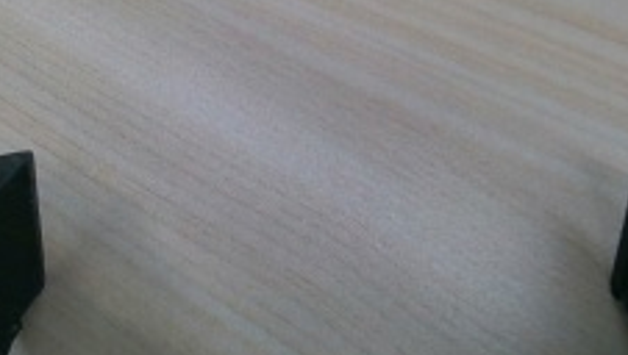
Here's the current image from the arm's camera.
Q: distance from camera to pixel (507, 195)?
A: Approx. 4.3 in.
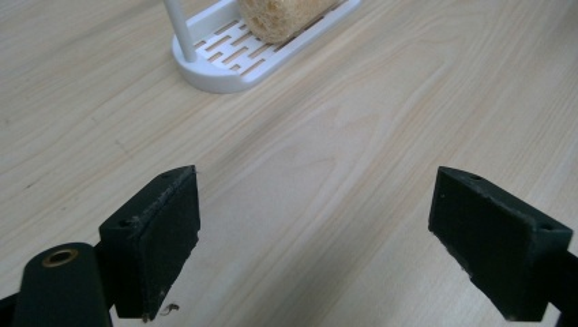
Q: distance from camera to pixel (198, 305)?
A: Approx. 5.1 in.
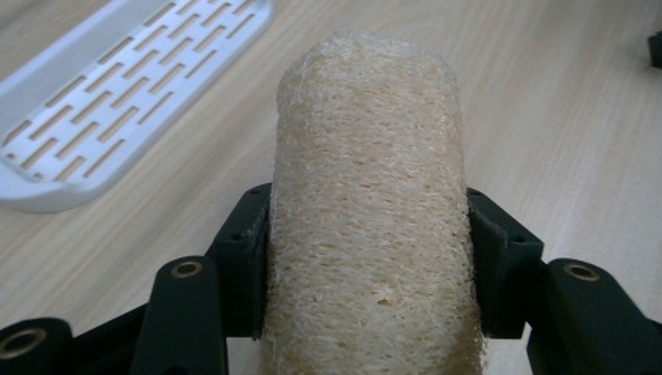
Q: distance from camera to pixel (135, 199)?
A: Approx. 5.5 in.
